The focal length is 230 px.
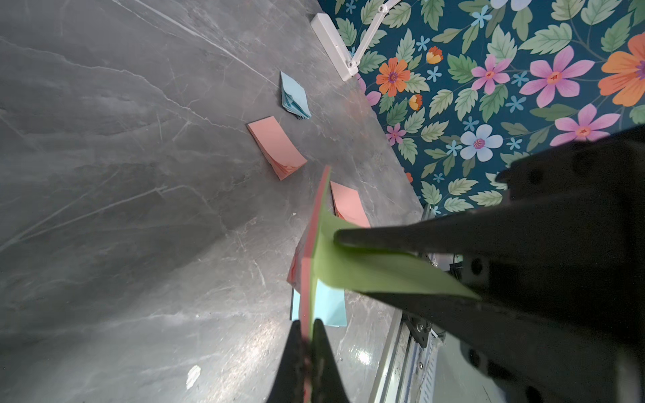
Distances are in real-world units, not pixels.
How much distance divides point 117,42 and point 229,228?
18.8 cm

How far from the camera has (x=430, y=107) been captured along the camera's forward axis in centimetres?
61.5

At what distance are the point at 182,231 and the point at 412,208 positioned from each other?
1.802ft

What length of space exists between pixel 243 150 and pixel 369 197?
0.268 metres

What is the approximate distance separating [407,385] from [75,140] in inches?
18.30

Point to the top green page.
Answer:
[366,276]

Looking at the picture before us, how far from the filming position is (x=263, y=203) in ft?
0.857

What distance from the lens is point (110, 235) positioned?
0.159 meters

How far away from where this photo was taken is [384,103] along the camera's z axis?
2.182 feet

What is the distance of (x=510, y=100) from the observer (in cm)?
53.2

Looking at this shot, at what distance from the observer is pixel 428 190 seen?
0.709 metres

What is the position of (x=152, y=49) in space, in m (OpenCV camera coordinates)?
(-0.160, -0.145, 0.226)

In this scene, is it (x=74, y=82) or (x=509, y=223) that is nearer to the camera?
(x=509, y=223)

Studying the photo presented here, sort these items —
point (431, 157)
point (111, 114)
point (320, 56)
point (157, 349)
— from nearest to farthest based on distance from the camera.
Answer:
point (157, 349), point (111, 114), point (320, 56), point (431, 157)

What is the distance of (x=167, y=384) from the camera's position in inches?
6.10

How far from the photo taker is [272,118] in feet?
1.030

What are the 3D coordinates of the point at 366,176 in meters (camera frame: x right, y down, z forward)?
(0.112, -0.051, 0.466)

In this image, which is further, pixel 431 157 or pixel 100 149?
pixel 431 157
